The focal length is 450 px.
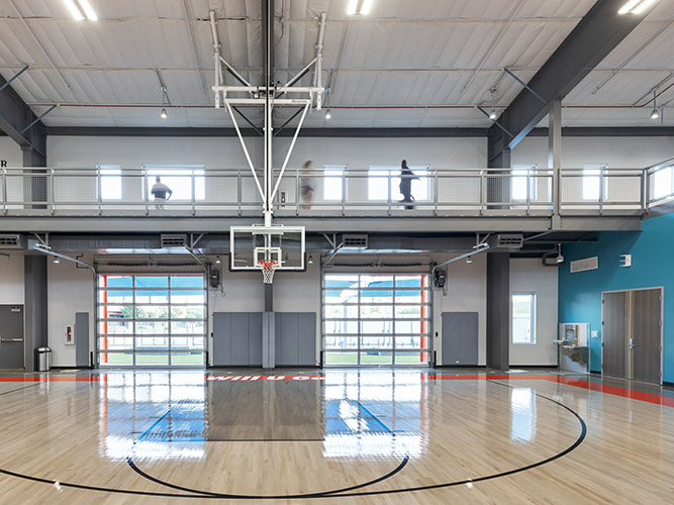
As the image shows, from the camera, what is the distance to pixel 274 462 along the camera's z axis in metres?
5.61

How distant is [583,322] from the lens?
49.8 ft

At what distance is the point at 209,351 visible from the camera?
48.6 feet

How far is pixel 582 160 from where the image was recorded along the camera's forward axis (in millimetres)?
16133

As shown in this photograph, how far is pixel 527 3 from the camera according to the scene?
9.96m

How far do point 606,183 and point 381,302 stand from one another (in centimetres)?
729

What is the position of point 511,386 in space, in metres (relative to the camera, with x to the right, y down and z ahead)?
(4.23, 3.32, 12.00)

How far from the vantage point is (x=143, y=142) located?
14185 millimetres

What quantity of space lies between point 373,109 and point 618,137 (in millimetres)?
8290

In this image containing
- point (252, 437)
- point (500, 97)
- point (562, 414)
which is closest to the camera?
point (252, 437)

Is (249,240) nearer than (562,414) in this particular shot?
No

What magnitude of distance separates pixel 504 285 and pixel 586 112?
228 inches

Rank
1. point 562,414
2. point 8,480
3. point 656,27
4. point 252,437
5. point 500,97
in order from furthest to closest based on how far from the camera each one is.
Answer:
point 500,97
point 656,27
point 562,414
point 252,437
point 8,480

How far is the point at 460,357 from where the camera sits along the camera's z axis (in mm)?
16045

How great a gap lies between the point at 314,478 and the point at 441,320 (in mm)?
11538

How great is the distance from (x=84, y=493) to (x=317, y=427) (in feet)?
12.3

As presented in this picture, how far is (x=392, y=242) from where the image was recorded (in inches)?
506

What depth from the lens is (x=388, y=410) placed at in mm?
8813

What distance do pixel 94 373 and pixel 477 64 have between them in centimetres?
1378

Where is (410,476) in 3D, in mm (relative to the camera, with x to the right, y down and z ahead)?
(808, 2558, 5359)

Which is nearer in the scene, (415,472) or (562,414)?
(415,472)

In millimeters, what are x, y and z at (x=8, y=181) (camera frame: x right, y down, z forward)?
(-10009, -2176, 12530)

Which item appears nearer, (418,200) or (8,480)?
(8,480)
